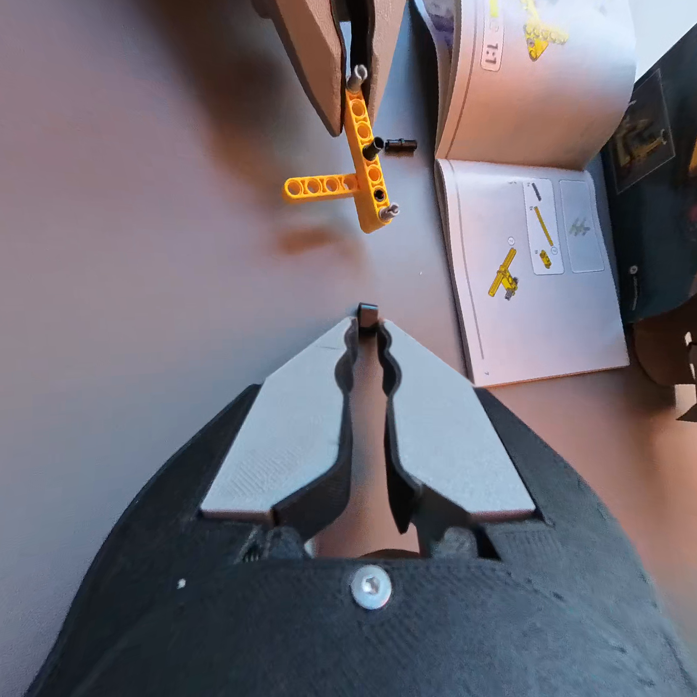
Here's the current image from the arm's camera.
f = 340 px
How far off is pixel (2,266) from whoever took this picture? 5.2in
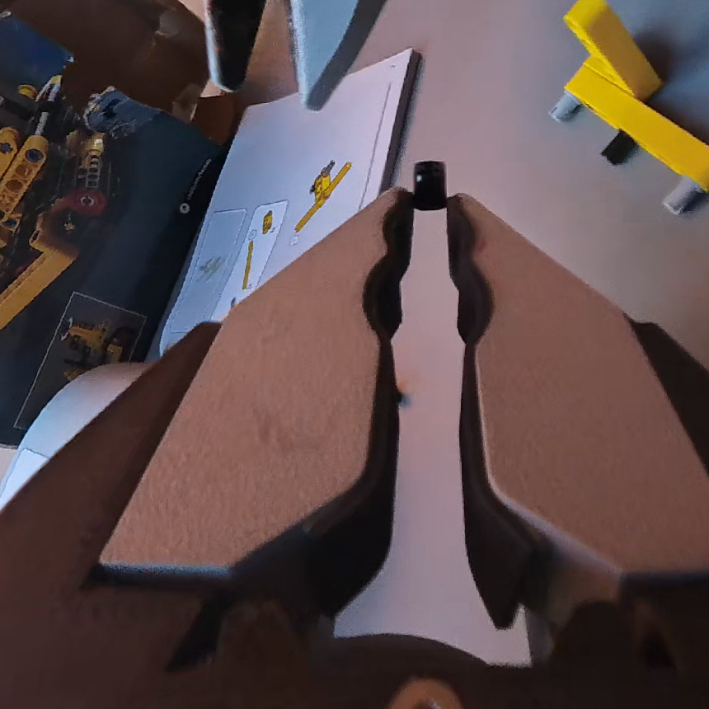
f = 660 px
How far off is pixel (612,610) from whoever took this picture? 2.4in
